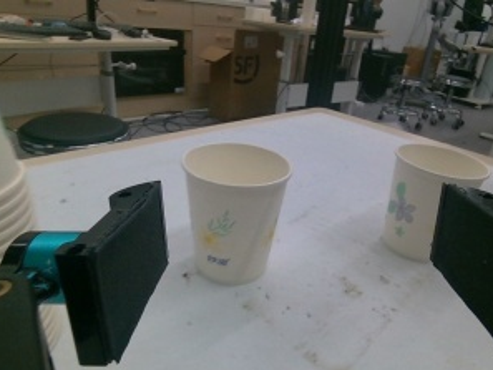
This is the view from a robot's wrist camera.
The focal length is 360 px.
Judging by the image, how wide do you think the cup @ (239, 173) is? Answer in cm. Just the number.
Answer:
5.6
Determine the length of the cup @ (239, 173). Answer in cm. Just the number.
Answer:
9.9
